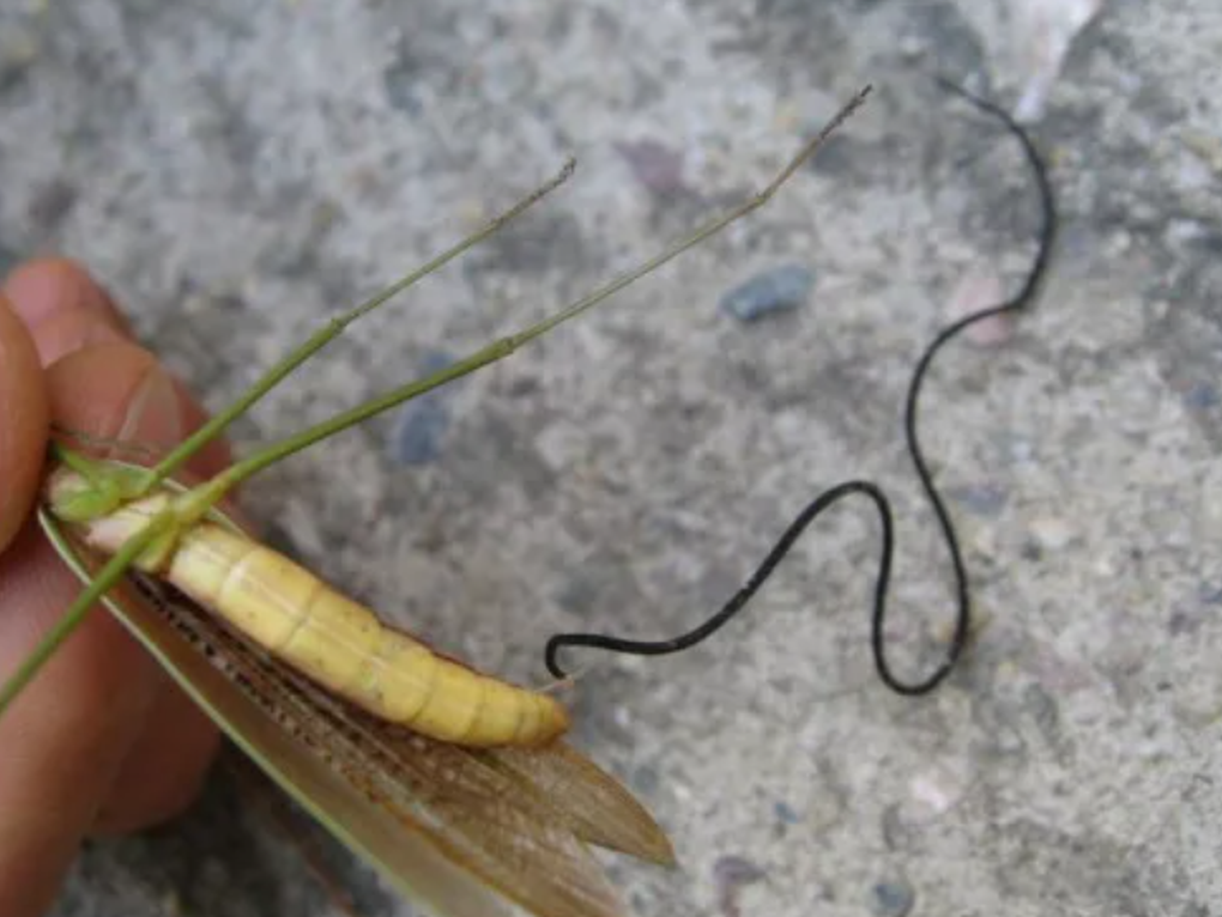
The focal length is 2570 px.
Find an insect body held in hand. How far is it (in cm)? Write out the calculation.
Position in the image: (326, 629)
Edge pixels: (54, 485), (543, 742)
Apparent size = √((543 - 54)² + (742 - 485)²) = 552 px
Actual size ≈ 3.9 cm
Depth = focal length × actual size / apparent size = 2570 × 3.9 / 552 = 18.2 cm
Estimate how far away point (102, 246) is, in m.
0.226
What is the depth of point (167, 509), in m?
0.184
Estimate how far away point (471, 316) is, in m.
0.218
